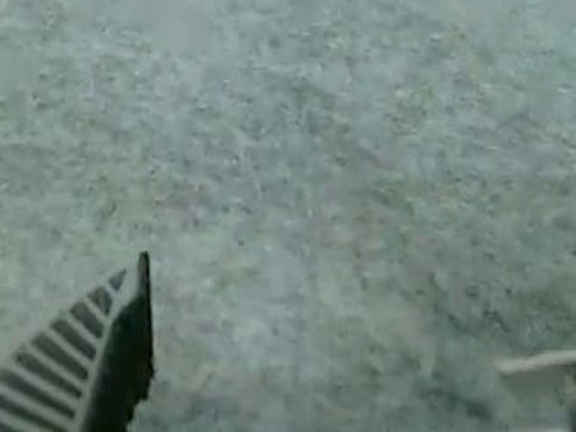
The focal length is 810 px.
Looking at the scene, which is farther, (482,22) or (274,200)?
(482,22)

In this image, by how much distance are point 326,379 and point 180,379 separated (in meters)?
0.041

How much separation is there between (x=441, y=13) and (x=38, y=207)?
0.198 metres

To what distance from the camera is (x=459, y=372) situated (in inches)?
9.70

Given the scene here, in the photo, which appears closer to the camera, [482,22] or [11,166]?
[11,166]

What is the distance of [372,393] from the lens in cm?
23.1

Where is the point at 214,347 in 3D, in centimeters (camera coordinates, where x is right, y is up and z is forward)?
(-2.0, -3.5, 21.7)

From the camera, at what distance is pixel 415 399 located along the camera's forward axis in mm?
236

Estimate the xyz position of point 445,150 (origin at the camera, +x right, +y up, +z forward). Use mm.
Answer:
(56, 24, 293)

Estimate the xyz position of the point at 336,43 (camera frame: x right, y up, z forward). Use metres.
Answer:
(0.019, 0.065, 0.303)

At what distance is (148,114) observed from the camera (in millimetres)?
250

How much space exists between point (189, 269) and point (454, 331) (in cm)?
8.4

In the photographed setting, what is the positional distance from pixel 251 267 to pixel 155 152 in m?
0.046

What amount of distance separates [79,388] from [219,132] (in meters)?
0.165

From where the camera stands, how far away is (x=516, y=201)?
0.964 ft

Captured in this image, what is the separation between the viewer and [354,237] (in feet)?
0.838

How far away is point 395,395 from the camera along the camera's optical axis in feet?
0.766

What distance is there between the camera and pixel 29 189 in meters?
0.220

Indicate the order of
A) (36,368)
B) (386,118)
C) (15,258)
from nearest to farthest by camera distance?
1. (36,368)
2. (15,258)
3. (386,118)

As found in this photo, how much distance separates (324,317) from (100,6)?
0.434 ft

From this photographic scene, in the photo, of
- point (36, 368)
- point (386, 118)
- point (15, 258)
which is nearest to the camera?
point (36, 368)

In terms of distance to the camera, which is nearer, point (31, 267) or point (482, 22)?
point (31, 267)

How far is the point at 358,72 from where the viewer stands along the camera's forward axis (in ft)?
0.975
